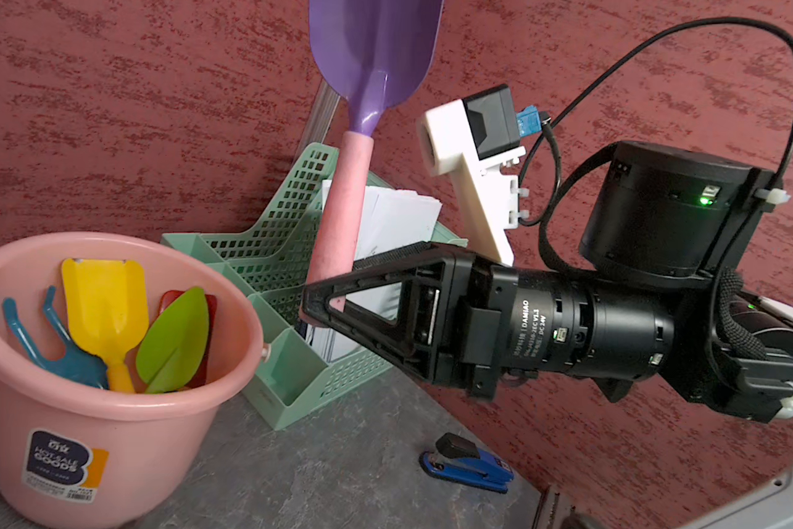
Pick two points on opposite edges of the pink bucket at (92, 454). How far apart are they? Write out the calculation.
Physical size ~ 24.1 cm
Opposite edges: (87, 233), (150, 508)
Size in the image = sqrt((150 - 87)**2 + (508 - 233)**2) = 282 px
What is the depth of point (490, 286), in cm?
19.7
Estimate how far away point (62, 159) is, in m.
0.546
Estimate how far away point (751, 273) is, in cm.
55.7
